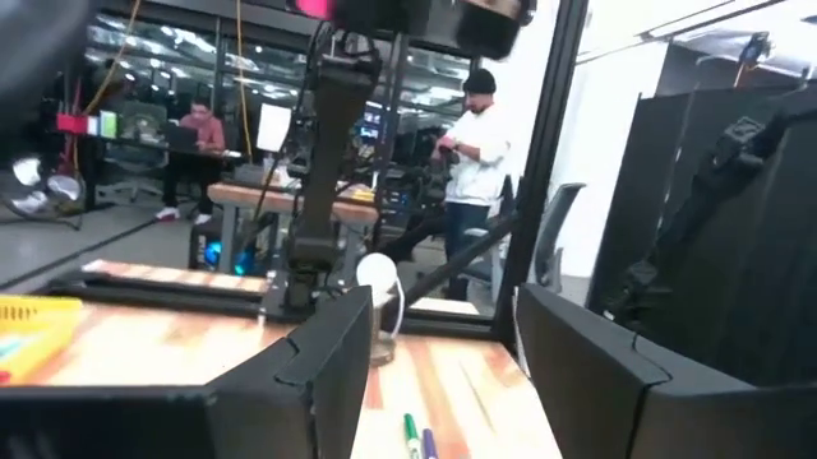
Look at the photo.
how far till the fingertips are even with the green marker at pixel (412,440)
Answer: ~24.1 cm
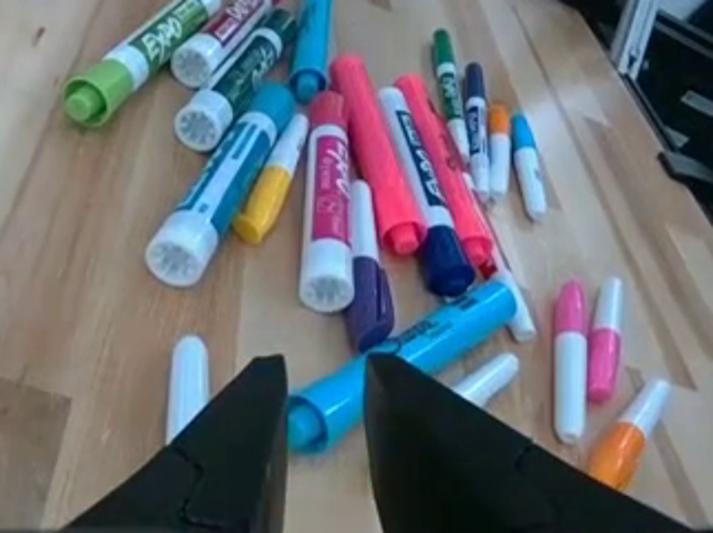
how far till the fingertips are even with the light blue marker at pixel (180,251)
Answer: ~10.8 cm
